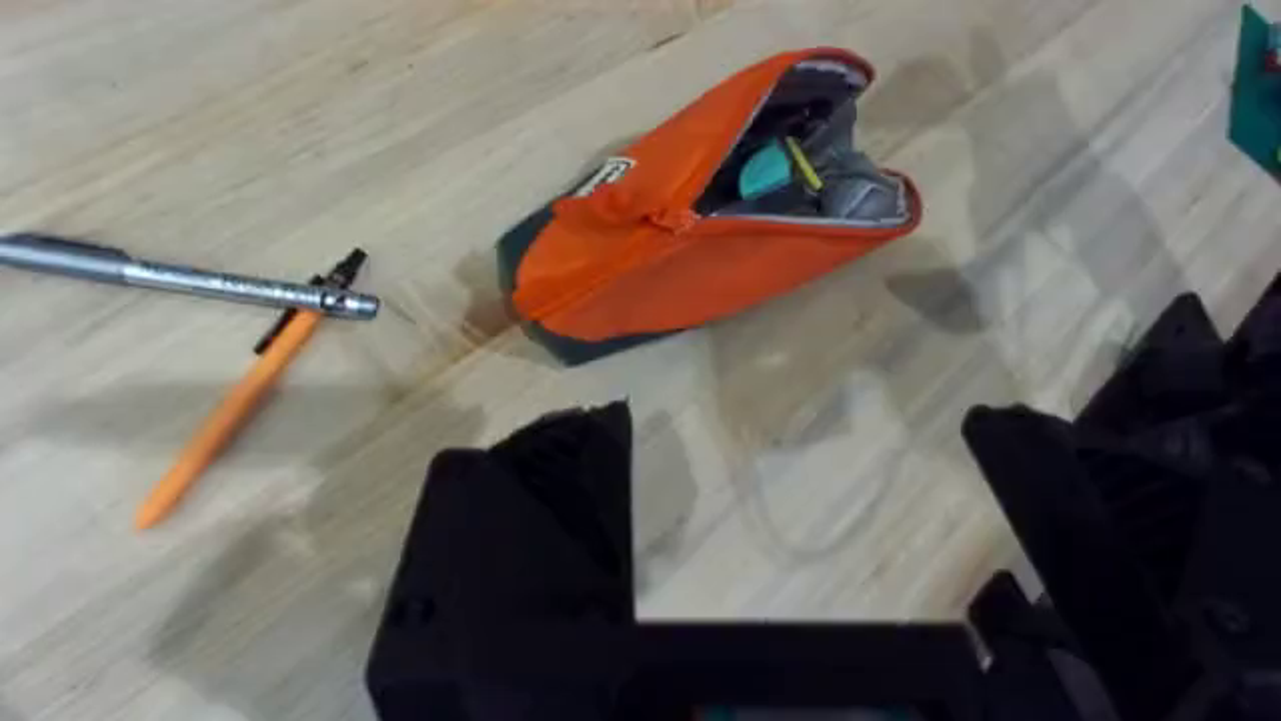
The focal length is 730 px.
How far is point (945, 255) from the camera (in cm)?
50.8
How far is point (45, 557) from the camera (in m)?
0.281
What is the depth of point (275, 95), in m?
0.336
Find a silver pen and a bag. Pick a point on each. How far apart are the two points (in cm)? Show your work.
Silver pen: at (43, 253), depth ≈ 28.3 cm
Bag: at (705, 223), depth ≈ 31.1 cm
Difference across the image ≈ 26.1 cm
Depth difference = 31.1 - 28.3 = 2.8 cm
Distance = √(difference across the image² + depth difference²) = √(26.1² + 2.8²) = 26.2 cm
